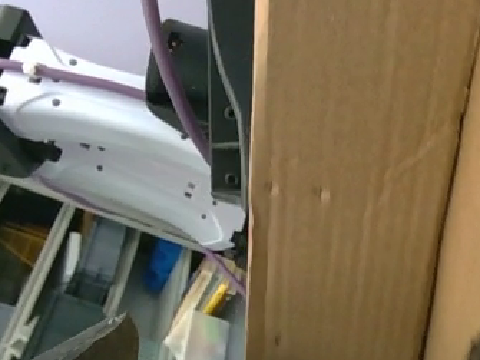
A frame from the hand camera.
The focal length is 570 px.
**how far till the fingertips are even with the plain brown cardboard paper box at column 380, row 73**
~2.5 centimeters

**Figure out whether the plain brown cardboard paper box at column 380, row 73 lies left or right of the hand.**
right

